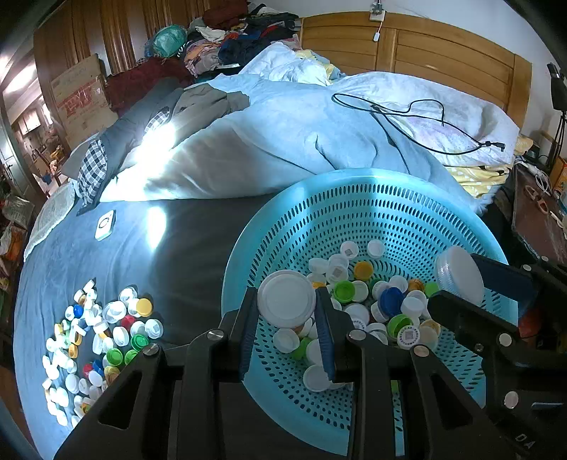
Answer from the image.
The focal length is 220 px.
Would you say pixel (163, 115) or pixel (263, 276) is farther from the camera?
Answer:
Pixel (163, 115)
Estimate depth: pixel (401, 228). Round it.
Answer:
Approximately 13 in
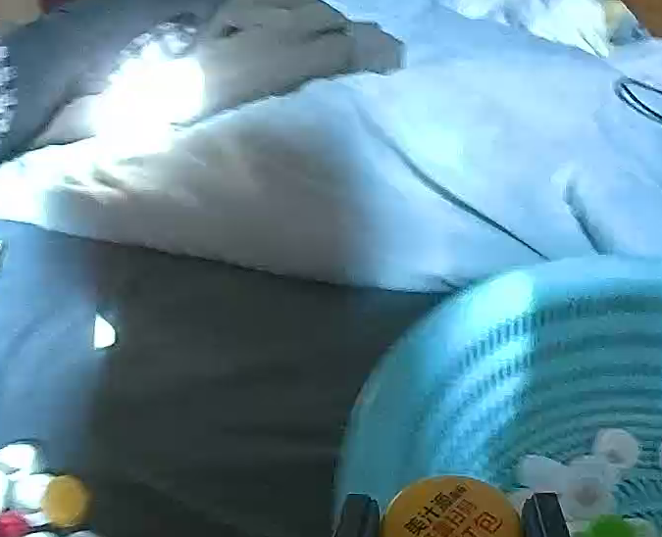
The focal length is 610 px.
Would you say pixel (129, 522) or pixel (360, 343) is farther from the camera?
Answer:
Pixel (360, 343)
Estimate depth: pixel (198, 65). Round it.
Answer:
Approximately 30 in
